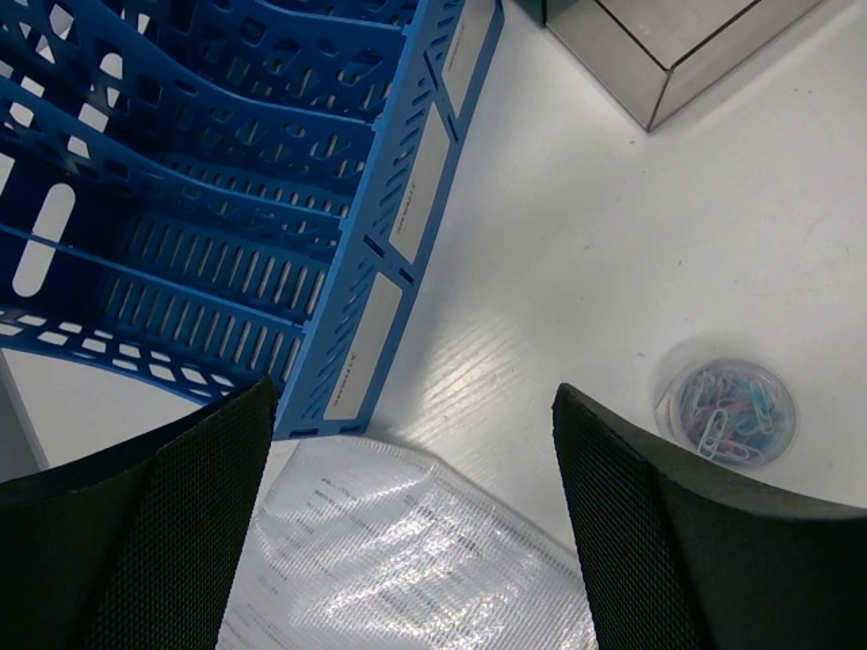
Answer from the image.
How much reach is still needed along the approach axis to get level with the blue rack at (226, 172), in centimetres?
27.2
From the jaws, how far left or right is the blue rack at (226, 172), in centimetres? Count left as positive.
+15.7
